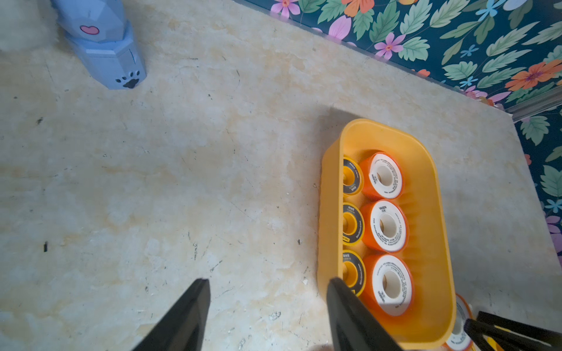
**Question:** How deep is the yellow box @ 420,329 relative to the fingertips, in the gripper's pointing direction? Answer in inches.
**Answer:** 2.5

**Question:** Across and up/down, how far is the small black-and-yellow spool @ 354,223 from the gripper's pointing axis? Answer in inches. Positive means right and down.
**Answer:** (4.5, 3.5)

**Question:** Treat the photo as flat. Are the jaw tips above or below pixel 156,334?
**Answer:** above

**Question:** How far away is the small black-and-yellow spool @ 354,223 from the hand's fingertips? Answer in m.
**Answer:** 0.209

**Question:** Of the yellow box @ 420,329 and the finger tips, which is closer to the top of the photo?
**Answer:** the finger tips

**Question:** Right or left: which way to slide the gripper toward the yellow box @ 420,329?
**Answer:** right

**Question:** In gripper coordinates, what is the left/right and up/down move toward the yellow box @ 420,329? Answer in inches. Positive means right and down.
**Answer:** (6.7, 6.4)

